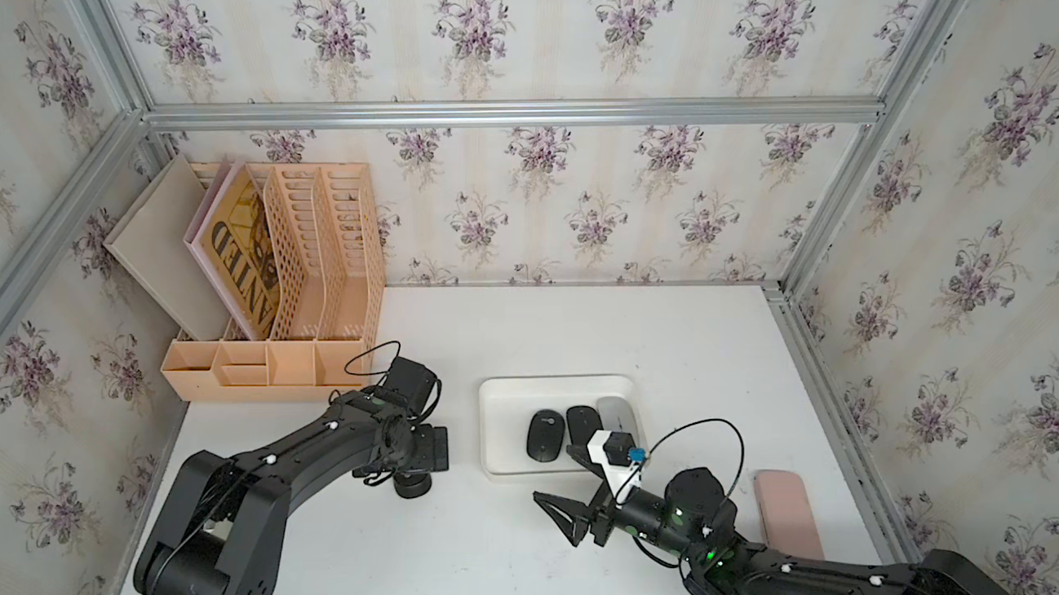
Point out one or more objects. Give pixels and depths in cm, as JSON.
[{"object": "yellow cover book", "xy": [235, 242], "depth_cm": 96.6}, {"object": "peach desk file organizer", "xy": [268, 279], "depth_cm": 106.6}]
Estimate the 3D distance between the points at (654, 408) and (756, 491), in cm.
20.8
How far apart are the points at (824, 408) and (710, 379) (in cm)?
20.6
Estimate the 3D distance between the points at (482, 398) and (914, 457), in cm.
69.6
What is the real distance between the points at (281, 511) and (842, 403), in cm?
104.7
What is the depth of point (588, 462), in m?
0.81
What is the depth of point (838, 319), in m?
1.14
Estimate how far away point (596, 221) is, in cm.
117.3
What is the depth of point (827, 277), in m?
1.17
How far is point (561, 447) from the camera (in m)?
0.97
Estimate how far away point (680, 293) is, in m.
1.24
